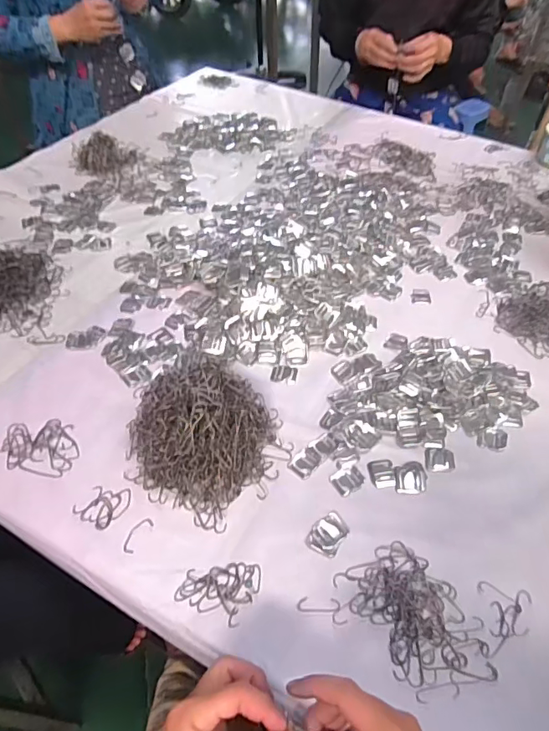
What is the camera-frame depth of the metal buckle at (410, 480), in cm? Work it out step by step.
Edges: (410, 461), (410, 494)
Real span across the line of sight ≈ 4.0 cm
Span in the image = 494 − 461 = 33 px
Focal length ≈ 480 px
Depth = focal length × real span ÷ span in the image = 480 × 4.0 ÷ 33 = 58.2 cm
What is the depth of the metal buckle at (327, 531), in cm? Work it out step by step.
Edges: (338, 513), (315, 551)
Real span across the line of sight ≈ 4.8 cm
Span in the image = √((338 − 315)² + (551 − 513)²) = 44 px
Depth = focal length × real span ÷ span in the image = 480 × 4.8 ÷ 44 = 52.4 cm
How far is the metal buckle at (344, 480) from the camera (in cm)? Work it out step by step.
Edges: (334, 487), (359, 469)
Real span across the line of sight ≈ 3.7 cm
Span in the image = √((359 − 334)² + (487 − 469)²) = 31 px
Depth = focal length × real span ÷ span in the image = 480 × 3.7 ÷ 31 = 57.3 cm
